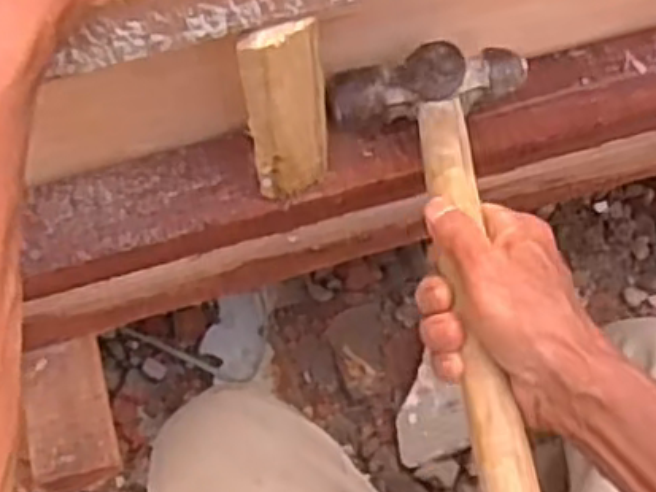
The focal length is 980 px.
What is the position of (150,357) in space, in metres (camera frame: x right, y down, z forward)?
(-0.149, 0.094, 0.827)

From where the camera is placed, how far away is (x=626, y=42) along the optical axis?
629 millimetres

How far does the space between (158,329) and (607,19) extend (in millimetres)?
448

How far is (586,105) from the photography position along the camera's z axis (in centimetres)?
60.6

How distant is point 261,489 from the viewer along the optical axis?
64.6 cm

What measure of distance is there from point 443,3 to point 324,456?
12.20 inches

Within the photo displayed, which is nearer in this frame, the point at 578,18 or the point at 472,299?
the point at 472,299

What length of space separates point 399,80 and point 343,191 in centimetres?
8.0

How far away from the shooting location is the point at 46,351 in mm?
658

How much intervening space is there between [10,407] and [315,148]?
27.6 cm

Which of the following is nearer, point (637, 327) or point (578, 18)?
point (578, 18)

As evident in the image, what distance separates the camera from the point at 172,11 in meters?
0.453

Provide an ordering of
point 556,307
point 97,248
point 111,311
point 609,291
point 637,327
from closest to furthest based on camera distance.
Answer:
point 556,307 → point 97,248 → point 111,311 → point 637,327 → point 609,291

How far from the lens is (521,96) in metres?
0.615

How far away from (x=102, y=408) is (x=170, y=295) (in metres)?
0.085

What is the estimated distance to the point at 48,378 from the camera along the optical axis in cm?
65.2

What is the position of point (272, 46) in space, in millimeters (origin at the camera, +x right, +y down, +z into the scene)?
(-27, -96, 478)

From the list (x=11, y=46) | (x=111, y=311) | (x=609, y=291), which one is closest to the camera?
(x=11, y=46)

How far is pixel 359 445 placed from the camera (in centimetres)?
81.9

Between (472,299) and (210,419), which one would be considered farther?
(210,419)

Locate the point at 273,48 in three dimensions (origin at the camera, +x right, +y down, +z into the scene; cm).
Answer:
(-2.6, -9.6, 48.1)

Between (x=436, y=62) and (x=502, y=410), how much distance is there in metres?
0.204

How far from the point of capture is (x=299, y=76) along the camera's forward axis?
507 mm
